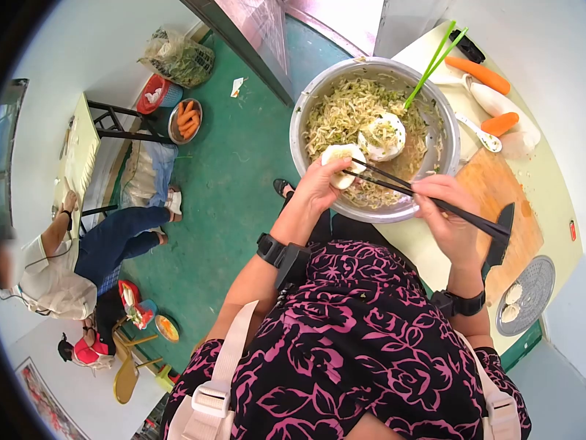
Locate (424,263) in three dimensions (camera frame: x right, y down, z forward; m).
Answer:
(0.310, 0.104, 0.462)

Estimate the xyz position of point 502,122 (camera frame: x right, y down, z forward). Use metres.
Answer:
(0.447, -0.221, 0.295)

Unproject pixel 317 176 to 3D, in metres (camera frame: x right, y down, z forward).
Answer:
(0.035, -0.065, 0.333)

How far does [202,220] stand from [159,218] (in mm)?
291

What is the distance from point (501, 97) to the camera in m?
0.282

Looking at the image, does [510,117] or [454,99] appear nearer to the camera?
[510,117]

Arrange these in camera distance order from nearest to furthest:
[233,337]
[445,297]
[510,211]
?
1. [233,337]
2. [445,297]
3. [510,211]

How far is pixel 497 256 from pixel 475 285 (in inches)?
12.89

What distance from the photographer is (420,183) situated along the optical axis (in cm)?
21.3

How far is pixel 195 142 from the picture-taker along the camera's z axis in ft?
4.308

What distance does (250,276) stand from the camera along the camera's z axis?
13.08 inches

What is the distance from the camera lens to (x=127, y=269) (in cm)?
164.5

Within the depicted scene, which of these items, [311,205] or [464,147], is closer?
[311,205]

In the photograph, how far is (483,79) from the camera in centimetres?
31.9

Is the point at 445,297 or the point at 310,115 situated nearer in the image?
the point at 445,297

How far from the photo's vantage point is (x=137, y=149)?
3.865 feet

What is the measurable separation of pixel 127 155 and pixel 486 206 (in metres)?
2.026

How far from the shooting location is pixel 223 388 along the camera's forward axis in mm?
147

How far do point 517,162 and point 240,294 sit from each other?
72.7 cm

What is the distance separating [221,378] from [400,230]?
0.455 meters

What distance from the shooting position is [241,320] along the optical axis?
0.855 feet

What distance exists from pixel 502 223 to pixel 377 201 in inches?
14.10

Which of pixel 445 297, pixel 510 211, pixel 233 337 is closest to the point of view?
pixel 233 337
